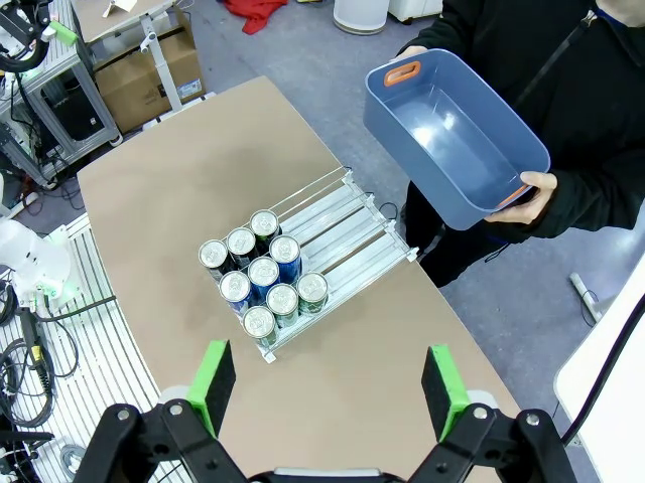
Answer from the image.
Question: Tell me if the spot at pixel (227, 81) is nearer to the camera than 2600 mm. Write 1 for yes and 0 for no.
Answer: 1

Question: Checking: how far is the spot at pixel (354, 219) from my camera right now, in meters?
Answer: 0.782 m or so.

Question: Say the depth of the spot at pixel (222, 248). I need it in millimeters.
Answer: Looks like 614 mm.

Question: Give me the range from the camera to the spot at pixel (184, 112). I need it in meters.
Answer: The camera is 0.884 m from the spot at pixel (184, 112).

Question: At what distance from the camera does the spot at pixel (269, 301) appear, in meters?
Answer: 0.570 m or so.

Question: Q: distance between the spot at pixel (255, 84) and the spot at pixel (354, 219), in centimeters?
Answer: That's roughly 49.5 cm.

